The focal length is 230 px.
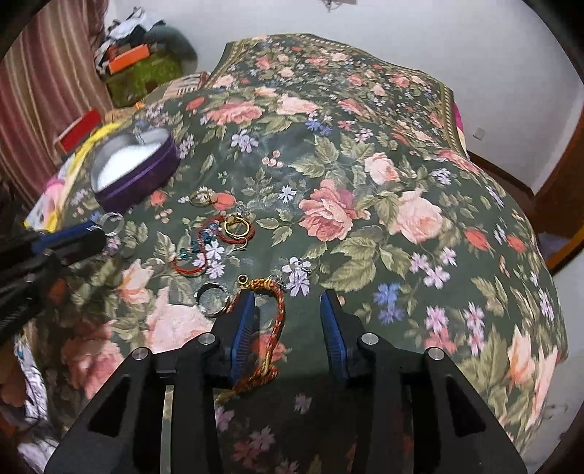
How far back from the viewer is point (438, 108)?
0.47m

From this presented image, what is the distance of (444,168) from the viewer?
16.2 centimetres

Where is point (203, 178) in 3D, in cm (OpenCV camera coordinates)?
(-7.5, -5.9, 19.5)

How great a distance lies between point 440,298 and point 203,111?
29.0 cm

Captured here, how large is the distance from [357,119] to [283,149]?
165 millimetres

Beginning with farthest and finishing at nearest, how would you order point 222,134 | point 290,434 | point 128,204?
1. point 222,134
2. point 128,204
3. point 290,434

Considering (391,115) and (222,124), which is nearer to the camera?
(222,124)

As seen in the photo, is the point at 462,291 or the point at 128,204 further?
the point at 128,204

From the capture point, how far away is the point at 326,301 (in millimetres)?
104

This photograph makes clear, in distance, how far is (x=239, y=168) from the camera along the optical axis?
0.633 feet

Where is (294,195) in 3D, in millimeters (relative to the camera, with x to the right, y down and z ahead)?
(8, -37, 183)

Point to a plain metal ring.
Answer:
(212, 294)

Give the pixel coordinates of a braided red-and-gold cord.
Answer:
(280,309)

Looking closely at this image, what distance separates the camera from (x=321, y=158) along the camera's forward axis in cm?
19.0

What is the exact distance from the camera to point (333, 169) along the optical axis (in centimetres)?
18.7

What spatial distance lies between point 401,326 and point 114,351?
0.571ft

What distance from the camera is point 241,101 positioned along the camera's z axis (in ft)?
0.77

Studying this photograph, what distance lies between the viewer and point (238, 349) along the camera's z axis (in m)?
0.08

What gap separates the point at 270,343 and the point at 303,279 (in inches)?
1.85
